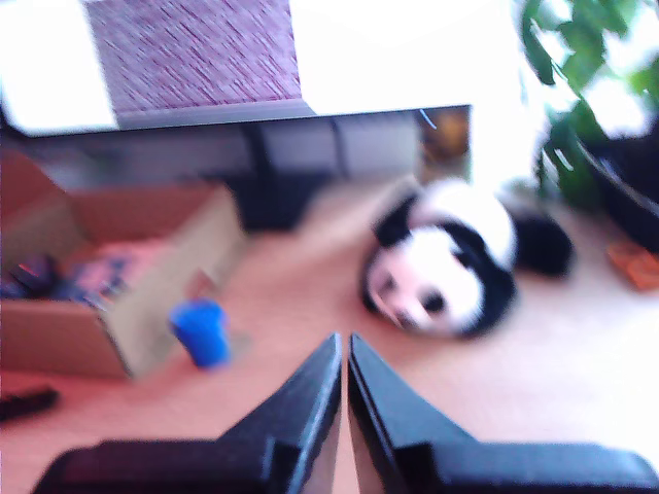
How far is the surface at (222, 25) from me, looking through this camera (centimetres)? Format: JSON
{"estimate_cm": 44.9}
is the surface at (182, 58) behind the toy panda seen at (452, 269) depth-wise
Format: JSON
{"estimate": true}
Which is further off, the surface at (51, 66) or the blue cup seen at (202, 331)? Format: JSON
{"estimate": "surface at (51, 66)"}
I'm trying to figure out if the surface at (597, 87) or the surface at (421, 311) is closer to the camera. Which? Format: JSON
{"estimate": "surface at (421, 311)"}
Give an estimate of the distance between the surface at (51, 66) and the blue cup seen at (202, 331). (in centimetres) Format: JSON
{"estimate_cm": 39.7}
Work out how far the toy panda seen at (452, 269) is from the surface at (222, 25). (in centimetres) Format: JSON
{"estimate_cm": 32.4}
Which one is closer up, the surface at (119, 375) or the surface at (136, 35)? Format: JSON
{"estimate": "surface at (119, 375)"}
